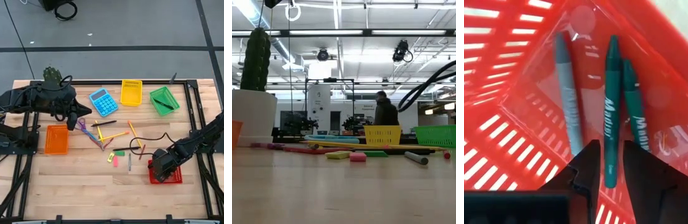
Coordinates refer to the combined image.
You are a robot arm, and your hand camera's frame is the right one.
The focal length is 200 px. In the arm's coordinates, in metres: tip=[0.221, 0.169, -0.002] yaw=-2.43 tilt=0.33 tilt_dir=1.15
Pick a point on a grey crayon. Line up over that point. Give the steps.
Grey crayon: pixel (568, 93)
Going straight down, the gripper lands at: (613, 148)
Error right in the picture: about -0.023 m
Error up in the picture: about 0.029 m
Picture right, in the arm's axes = (cos(yaw), sin(yaw)) = (cos(-2.43), sin(-2.43)) = (-0.757, -0.653)
Picture up, in the arm's axes = (-sin(yaw), cos(yaw)) = (0.653, -0.757)
Move = error right * picture right + error up * picture up = -0.023 * (-0.757, -0.653) + 0.029 * (0.653, -0.757) = (0.036, -0.007) m
New position = tip + move = (0.221, 0.169) + (0.036, -0.007) = (0.257, 0.162) m
Length of the move = sqrt(0.036^2 + (-0.007)^2) = 0.037 m
Already lined up (within 0.02 m)? 0.037 >= 0.02, so no
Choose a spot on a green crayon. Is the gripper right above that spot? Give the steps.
Green crayon: pixel (612, 93)
Going straight down, the gripper lands at: (613, 148)
Error right in the picture: about -0.002 m
Error up in the picture: about 0.032 m
Picture right, in the arm's axes = (cos(yaw), sin(yaw)) = (cos(-2.43), sin(-2.43)) = (-0.757, -0.653)
Picture up, in the arm's axes = (-sin(yaw), cos(yaw)) = (0.653, -0.757)
Move = error right * picture right + error up * picture up = -0.002 * (-0.757, -0.653) + 0.032 * (0.653, -0.757) = (0.022, -0.023) m
New position = tip + move = (0.221, 0.169) + (0.022, -0.023) = (0.243, 0.146) m
Length of the move = sqrt(0.022^2 + (-0.023)^2) = 0.032 m
Lined up (within 0.02 m)? 0.032 >= 0.02, so no
